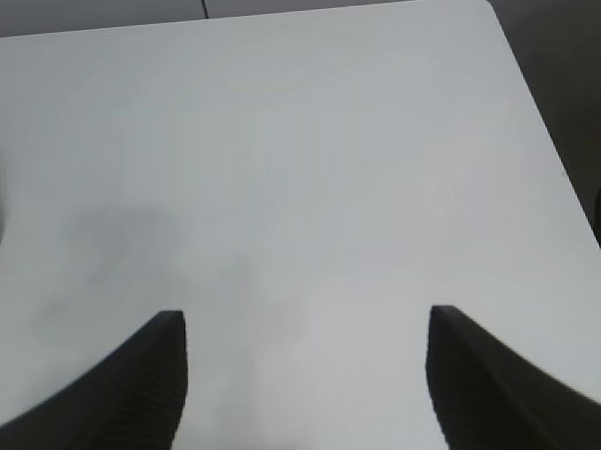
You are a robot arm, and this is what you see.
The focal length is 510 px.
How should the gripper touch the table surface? Lower the gripper slowly and make only light contact so it doesn't scratch or push against the surface.
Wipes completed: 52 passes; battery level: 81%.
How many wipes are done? 52 passes have been completed.
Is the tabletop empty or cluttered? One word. Empty
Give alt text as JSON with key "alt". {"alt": "A plain pale tabletop seen from above, with two dark gripper fingers at the bottom edge."}
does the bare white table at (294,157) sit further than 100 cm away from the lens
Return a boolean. false
